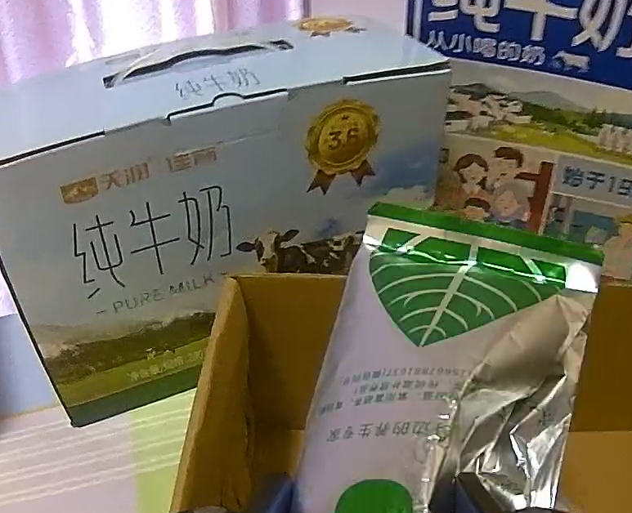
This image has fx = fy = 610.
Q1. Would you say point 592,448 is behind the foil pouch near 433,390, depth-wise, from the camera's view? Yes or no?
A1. yes

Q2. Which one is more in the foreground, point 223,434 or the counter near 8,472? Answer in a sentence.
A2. Between point 223,434 and the counter near 8,472, the one that comes first in depth is point 223,434.

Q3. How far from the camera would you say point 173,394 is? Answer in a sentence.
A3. Relative to the camera, point 173,394 sits at a depth of 40.8 cm.

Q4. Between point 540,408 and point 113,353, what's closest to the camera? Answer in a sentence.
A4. Comparing how far point 540,408 and point 113,353 are from the camera, the nearer is point 540,408.

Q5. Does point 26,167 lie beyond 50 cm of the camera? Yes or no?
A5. no

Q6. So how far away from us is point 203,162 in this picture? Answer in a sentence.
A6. In camera coordinates, point 203,162 has a depth of 32.0 cm.

